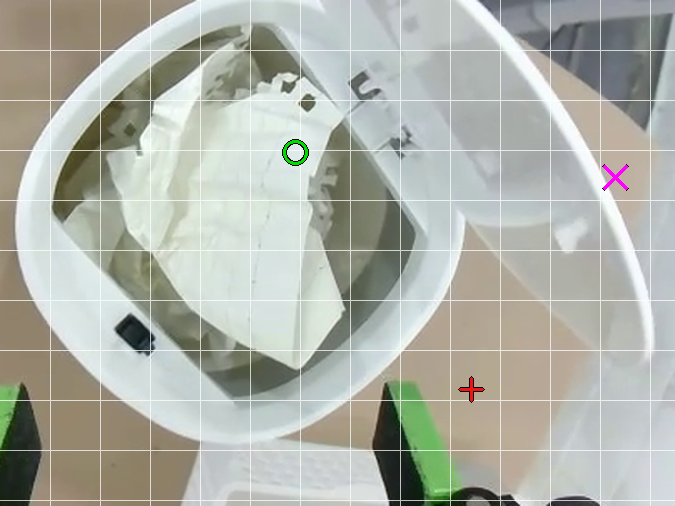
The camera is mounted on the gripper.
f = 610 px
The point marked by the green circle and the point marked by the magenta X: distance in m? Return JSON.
{"value_m": 0.338}
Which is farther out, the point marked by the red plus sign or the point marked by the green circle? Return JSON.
{"value": "point marked by the red plus sign"}
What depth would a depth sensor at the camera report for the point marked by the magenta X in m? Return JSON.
{"value_m": 0.421}
